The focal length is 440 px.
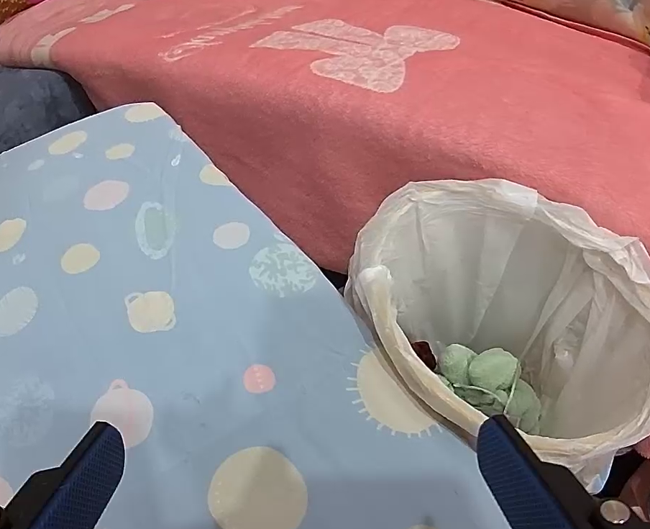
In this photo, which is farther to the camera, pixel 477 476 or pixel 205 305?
pixel 205 305

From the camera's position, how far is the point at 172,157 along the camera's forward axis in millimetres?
418

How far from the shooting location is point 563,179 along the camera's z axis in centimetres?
35.4

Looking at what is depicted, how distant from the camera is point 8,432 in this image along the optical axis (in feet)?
0.692

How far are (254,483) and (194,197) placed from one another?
248 millimetres

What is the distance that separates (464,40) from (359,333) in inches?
20.59

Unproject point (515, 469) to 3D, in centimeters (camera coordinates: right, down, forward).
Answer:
(4.5, 4.7, 8.8)

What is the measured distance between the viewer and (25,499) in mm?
65

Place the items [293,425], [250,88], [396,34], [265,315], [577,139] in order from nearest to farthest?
[293,425]
[265,315]
[577,139]
[250,88]
[396,34]

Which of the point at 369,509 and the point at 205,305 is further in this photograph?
the point at 205,305

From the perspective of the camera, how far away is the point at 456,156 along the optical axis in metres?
0.390

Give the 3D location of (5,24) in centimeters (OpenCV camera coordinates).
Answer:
(-76.7, -61.3, 75.7)

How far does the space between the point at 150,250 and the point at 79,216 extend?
0.094 m

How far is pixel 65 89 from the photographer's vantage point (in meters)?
0.669

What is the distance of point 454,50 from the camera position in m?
0.544

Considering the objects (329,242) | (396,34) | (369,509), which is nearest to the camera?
(369,509)

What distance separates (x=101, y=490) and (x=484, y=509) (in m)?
0.197

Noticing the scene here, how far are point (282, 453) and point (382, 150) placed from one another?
12.05 inches

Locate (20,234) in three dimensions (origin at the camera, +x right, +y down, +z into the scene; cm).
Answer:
(-27.5, -3.1, 33.3)

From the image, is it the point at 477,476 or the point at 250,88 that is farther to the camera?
the point at 250,88

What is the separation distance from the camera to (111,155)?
1.378 feet

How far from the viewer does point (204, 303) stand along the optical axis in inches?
11.45

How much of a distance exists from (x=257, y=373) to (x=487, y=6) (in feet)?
2.813
